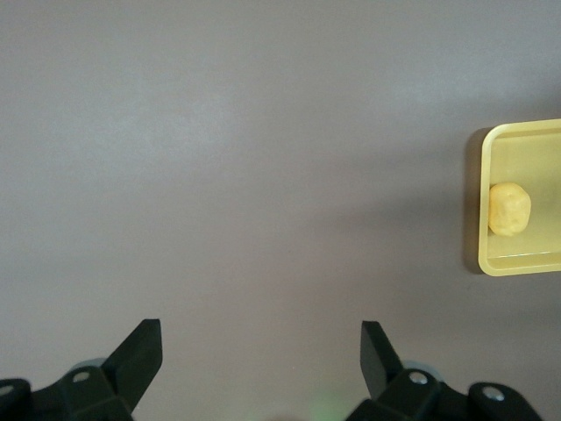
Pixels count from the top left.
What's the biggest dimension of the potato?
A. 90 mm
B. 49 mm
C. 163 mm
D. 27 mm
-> A
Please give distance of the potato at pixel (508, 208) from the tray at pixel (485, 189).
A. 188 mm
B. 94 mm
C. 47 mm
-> C
